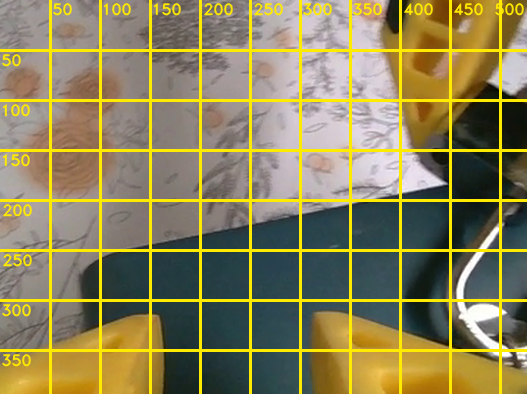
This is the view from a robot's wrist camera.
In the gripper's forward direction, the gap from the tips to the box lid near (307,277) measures 1.1 inches.
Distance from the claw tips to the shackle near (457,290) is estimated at 2.1 inches.
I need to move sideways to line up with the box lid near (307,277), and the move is 0.6 inches right.
